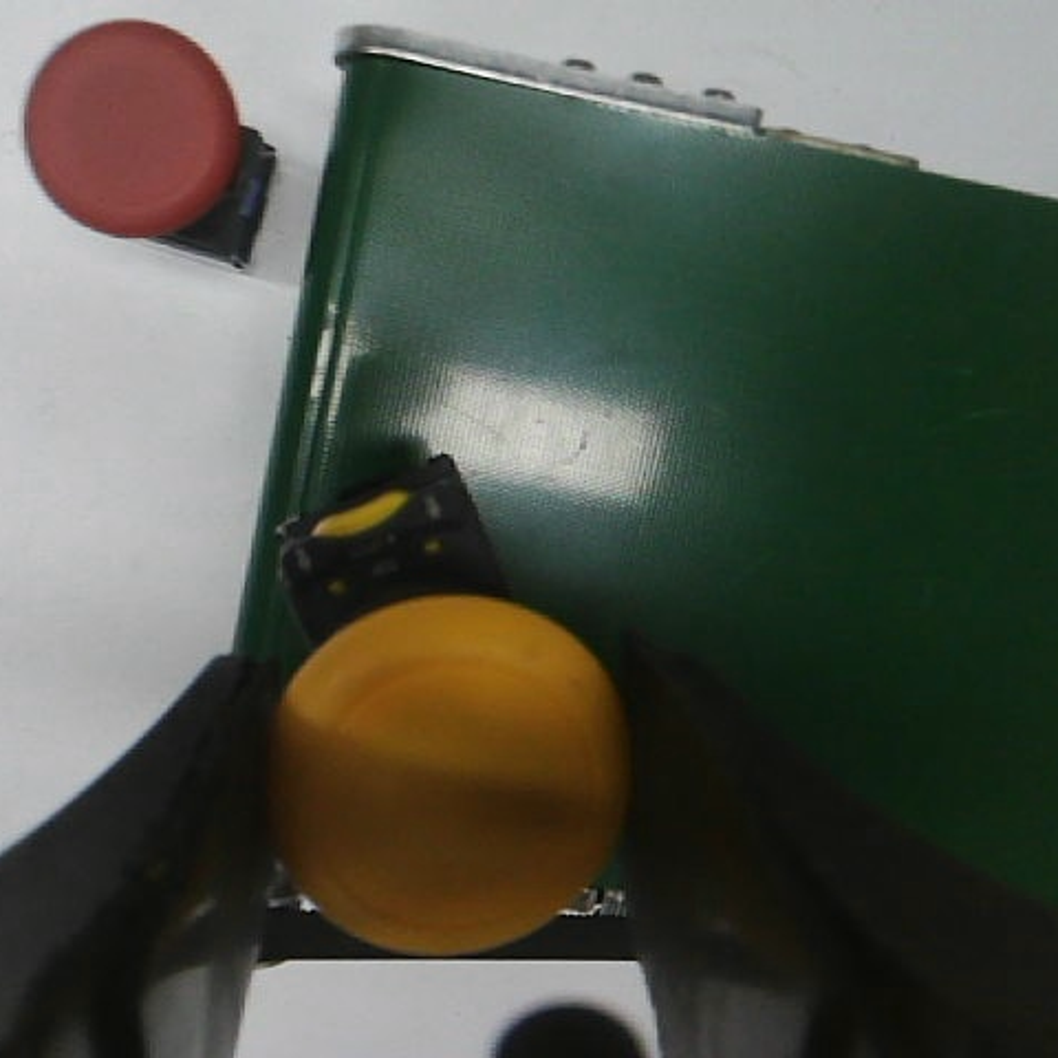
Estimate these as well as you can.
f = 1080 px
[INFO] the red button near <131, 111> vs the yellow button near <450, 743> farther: the red button
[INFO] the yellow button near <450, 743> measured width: 3.9 cm
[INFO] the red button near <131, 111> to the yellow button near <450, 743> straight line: 13.4 cm
